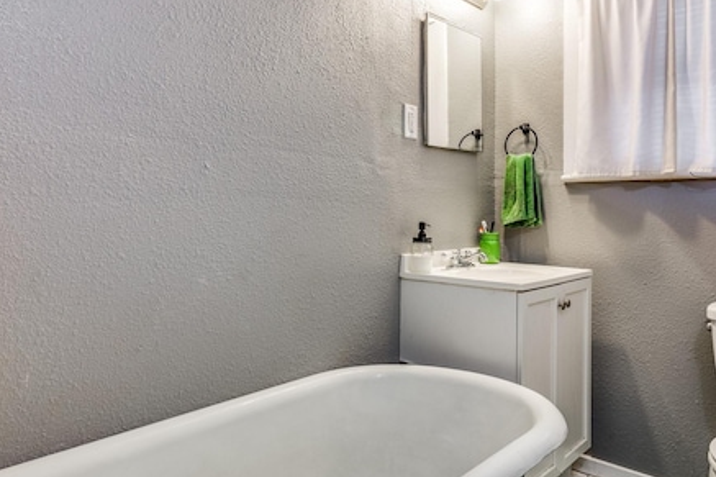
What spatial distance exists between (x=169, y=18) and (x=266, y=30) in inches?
11.6

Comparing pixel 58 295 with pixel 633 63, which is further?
pixel 633 63

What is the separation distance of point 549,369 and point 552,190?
83 cm

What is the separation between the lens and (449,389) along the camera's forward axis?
149 cm

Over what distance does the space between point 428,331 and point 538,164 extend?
0.95 meters

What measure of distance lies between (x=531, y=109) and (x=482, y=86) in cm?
25

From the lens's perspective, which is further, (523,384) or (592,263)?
(592,263)

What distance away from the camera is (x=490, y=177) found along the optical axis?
7.78ft

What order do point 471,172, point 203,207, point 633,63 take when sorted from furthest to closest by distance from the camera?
1. point 471,172
2. point 633,63
3. point 203,207

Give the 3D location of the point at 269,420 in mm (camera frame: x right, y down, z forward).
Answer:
(-235, 495, 1381)

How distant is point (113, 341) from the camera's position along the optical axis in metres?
1.28

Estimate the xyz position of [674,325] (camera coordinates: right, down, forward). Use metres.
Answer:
(1.24, 0.34, 1.84)

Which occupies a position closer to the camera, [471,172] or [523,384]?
[523,384]

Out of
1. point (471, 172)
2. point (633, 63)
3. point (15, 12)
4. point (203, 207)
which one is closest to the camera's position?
point (15, 12)

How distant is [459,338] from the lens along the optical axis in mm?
1752

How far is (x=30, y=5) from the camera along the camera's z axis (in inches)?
45.6

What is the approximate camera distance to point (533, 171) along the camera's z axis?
85.6 inches

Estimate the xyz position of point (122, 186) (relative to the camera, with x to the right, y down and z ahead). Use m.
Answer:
(-0.58, -0.13, 1.29)

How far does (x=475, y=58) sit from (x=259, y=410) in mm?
1760

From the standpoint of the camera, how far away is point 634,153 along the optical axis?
1889 mm

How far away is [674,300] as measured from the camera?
6.04ft

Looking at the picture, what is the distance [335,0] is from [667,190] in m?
1.44

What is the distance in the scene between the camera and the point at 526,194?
2.15 m
